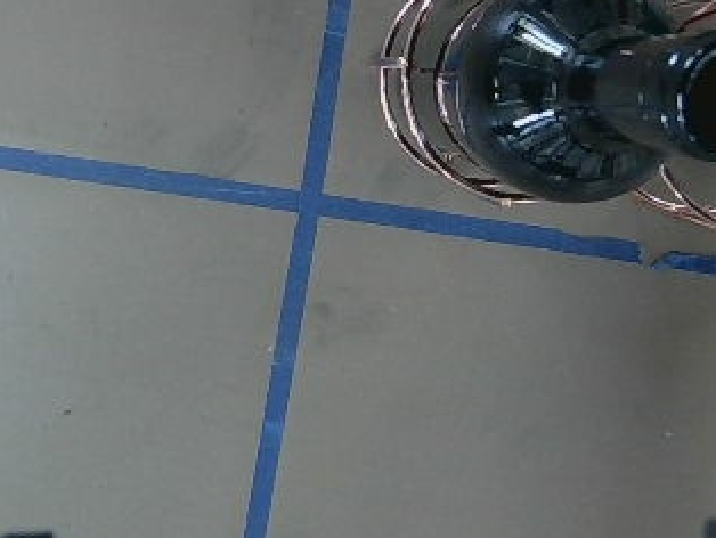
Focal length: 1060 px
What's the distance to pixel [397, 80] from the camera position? 46.7 centimeters
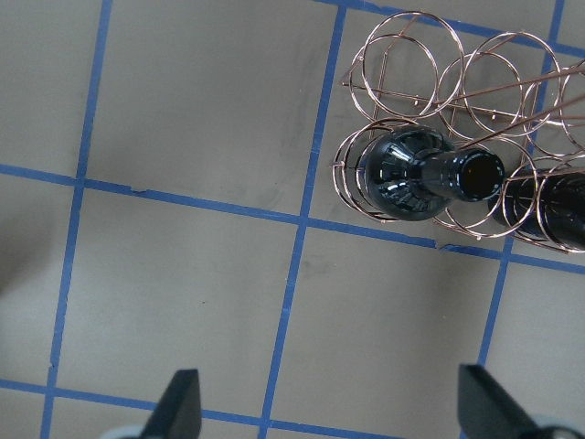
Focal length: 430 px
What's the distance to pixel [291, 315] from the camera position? 48.2 centimeters
